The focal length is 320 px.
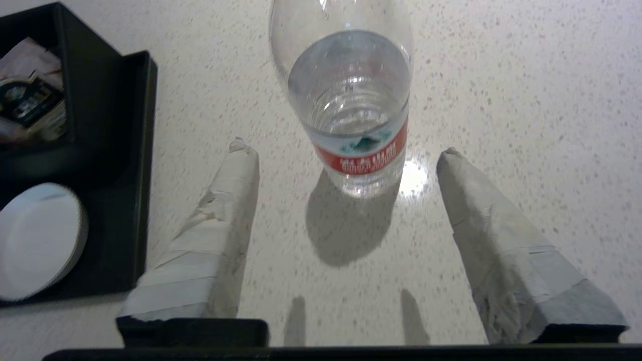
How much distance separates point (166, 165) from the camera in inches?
12.72

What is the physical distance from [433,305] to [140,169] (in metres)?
0.288

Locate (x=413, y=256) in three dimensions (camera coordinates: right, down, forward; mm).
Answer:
(70, 58, 250)

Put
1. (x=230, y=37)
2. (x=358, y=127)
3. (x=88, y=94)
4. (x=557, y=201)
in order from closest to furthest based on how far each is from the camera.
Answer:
1. (x=358, y=127)
2. (x=557, y=201)
3. (x=88, y=94)
4. (x=230, y=37)

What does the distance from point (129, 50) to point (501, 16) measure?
404mm

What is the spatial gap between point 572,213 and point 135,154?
0.385 metres

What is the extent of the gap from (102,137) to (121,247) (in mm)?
103

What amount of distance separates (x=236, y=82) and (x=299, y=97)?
219 mm

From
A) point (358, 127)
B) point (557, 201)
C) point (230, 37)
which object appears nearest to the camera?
point (358, 127)

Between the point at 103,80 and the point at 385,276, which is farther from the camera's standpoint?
the point at 103,80

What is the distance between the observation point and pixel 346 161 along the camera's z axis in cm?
17.7

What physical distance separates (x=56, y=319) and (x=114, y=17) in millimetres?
353

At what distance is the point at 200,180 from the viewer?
309 millimetres

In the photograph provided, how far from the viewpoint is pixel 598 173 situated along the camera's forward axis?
0.239 meters

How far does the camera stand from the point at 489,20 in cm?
29.2

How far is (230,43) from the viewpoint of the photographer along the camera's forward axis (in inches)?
13.77

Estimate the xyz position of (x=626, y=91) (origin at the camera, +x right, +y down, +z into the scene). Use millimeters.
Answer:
(239, -72, 251)

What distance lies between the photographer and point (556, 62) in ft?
0.880

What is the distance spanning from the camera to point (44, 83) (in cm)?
27.9

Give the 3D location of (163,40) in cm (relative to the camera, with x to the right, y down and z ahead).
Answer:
(-18.6, -16.6, 37.3)

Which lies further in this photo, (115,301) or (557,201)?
(115,301)

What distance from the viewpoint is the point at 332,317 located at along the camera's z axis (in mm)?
249
